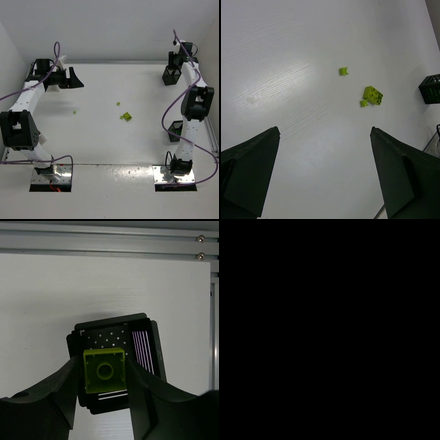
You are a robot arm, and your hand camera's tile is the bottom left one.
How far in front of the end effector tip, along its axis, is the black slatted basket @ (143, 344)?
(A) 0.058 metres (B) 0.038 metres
B
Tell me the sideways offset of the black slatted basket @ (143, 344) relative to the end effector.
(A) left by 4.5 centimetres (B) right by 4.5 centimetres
B
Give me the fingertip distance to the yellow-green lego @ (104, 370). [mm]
14 millimetres
